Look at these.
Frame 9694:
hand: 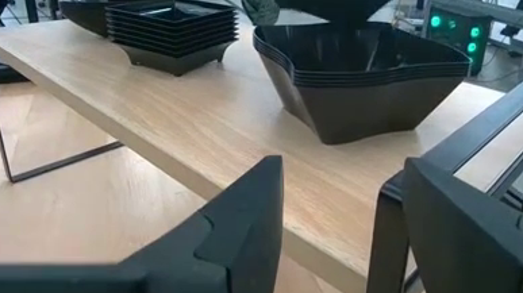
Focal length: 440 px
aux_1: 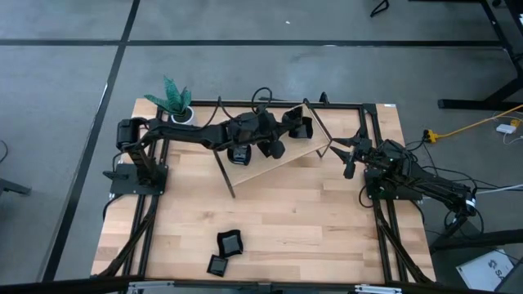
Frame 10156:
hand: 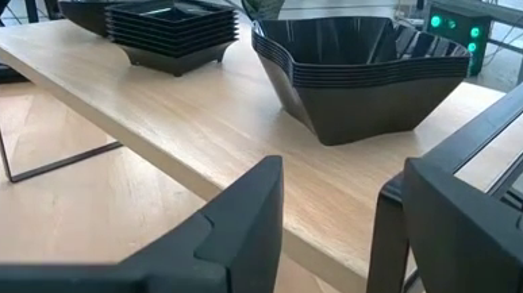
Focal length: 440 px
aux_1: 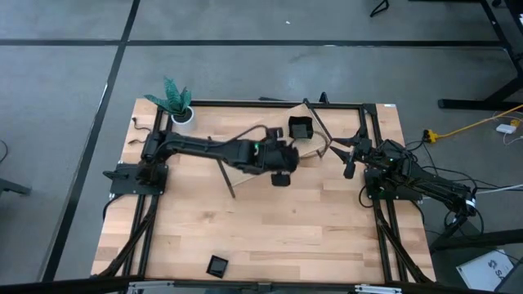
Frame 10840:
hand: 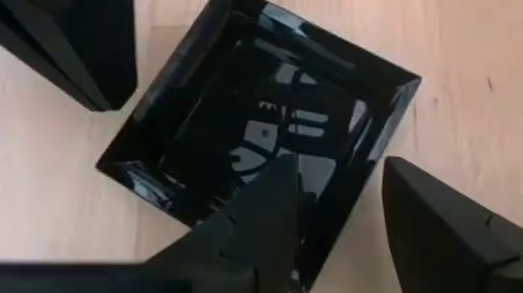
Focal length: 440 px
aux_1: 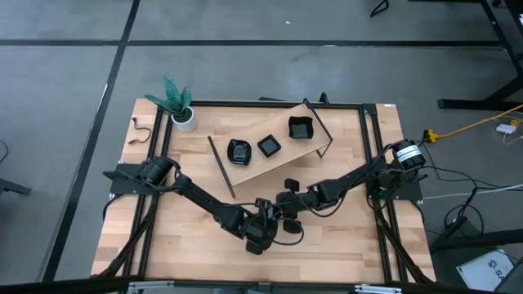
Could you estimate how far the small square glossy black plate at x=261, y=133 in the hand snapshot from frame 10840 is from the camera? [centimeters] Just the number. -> 12.9
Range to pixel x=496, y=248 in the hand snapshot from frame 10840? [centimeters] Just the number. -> 6.2
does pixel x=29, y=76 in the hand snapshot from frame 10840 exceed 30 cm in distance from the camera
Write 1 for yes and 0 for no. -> 0
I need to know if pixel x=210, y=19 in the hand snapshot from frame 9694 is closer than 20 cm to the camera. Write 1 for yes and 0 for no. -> 0
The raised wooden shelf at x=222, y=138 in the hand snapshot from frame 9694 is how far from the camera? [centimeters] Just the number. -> 22.0
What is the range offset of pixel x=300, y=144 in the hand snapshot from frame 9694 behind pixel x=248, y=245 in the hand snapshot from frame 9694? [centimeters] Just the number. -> 14.4
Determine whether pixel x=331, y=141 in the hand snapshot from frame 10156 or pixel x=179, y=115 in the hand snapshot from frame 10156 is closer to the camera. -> pixel x=331, y=141 in the hand snapshot from frame 10156
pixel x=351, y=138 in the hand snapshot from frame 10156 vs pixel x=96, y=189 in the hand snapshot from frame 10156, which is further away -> pixel x=96, y=189 in the hand snapshot from frame 10156
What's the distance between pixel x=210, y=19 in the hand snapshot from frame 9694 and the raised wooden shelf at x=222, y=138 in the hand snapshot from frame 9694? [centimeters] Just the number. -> 13.8
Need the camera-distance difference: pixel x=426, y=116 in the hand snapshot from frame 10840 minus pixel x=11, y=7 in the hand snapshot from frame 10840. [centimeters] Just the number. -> 3.8
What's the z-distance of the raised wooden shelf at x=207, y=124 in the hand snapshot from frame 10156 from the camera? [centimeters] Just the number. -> 23.4
